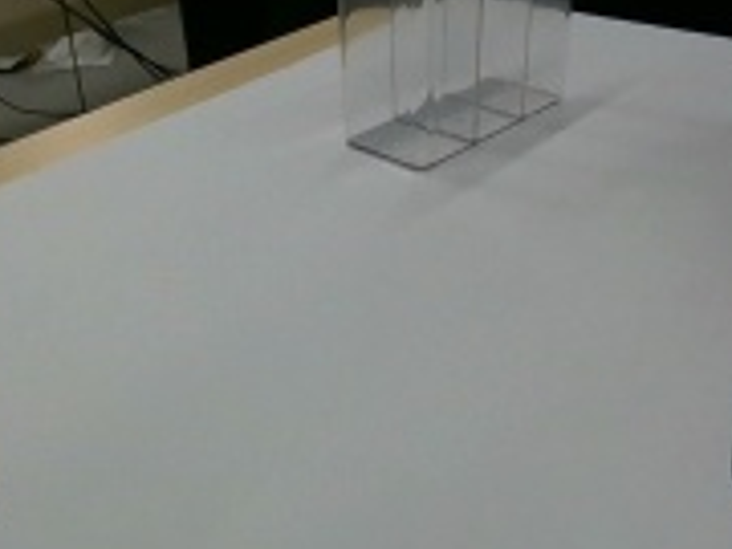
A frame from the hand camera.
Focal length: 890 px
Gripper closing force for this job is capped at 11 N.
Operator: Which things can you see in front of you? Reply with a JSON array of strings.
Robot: ["clear divided container", "white tabletop", "light wooden edge", "dark cables"]
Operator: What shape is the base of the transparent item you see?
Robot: A rectangle with rounded corners
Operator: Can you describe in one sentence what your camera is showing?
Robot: A clear, see-through container with dividers stands near the far side of a white surface with a light wooden edge, with dark cables visible in the background.
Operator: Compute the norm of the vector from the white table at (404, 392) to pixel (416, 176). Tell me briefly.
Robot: The actual distance between the white table at (404, 392) and pixel (416, 176) is close to 166 millimeters.
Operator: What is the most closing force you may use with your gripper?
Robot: 11 N
